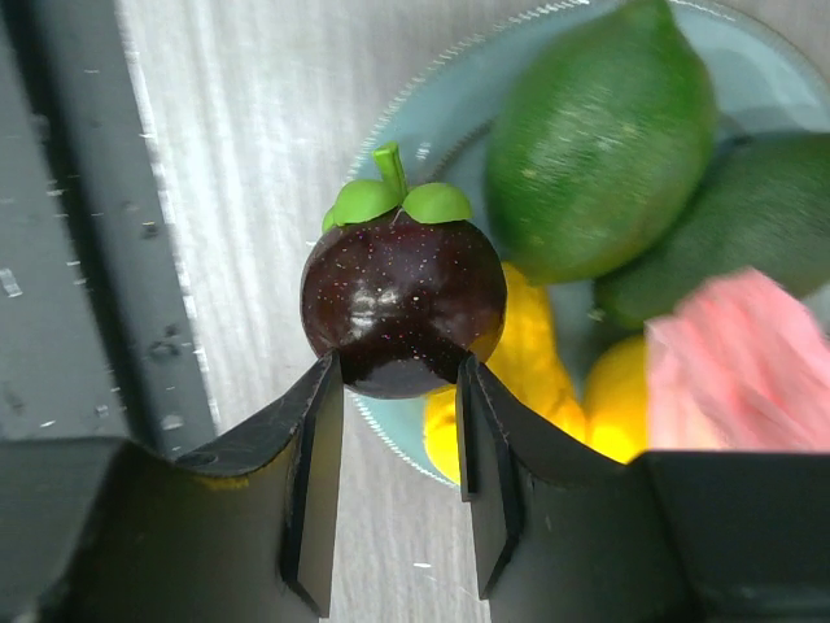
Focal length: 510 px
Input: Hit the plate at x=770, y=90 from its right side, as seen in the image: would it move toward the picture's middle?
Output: Yes
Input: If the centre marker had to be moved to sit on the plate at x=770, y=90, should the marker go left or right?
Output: Right
